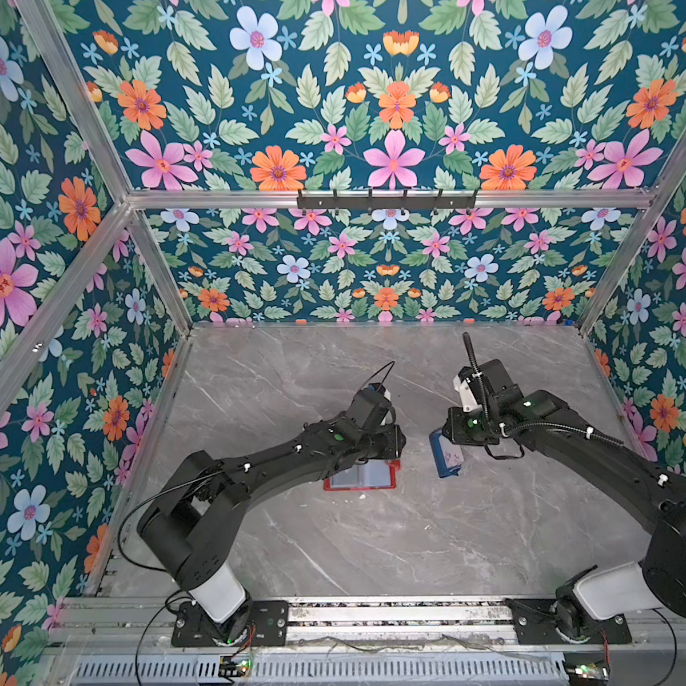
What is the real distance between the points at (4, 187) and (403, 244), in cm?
78.2
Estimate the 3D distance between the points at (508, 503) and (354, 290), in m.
0.670
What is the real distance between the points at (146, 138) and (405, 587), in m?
1.038
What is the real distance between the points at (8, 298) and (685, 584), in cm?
99.3
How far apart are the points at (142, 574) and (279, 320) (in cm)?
72.6
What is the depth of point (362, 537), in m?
0.861
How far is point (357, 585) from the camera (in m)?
0.804
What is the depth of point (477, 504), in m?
0.901
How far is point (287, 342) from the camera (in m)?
1.203
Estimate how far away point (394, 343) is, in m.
1.207
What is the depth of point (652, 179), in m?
0.928
